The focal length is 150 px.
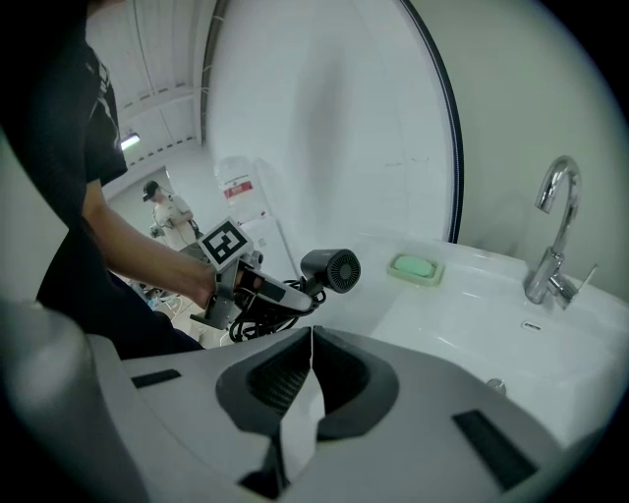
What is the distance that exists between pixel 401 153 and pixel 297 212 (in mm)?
590

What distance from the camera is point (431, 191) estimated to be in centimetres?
27.6

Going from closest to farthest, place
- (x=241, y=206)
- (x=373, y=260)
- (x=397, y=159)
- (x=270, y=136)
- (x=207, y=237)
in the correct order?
(x=207, y=237) → (x=397, y=159) → (x=373, y=260) → (x=270, y=136) → (x=241, y=206)

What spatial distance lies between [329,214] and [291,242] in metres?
0.501

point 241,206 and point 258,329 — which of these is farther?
point 241,206

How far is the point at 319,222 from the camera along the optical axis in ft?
2.241

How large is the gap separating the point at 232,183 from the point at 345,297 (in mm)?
934

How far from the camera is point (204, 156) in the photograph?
7.829 ft

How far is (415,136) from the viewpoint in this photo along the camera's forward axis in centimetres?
24.1

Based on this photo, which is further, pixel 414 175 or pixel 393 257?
pixel 393 257

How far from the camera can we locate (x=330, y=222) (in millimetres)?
620

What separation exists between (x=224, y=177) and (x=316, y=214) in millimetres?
660

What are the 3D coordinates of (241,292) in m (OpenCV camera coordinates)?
(-0.106, 0.058, 0.199)

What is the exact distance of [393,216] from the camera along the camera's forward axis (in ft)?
1.274

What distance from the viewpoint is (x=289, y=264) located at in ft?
3.871

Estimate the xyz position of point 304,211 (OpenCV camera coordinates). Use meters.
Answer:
(-0.055, -0.208, 0.740)

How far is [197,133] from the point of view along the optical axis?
6.099ft

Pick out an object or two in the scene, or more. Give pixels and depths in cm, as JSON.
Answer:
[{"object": "dryer", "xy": [331, 269], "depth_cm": 22.3}]
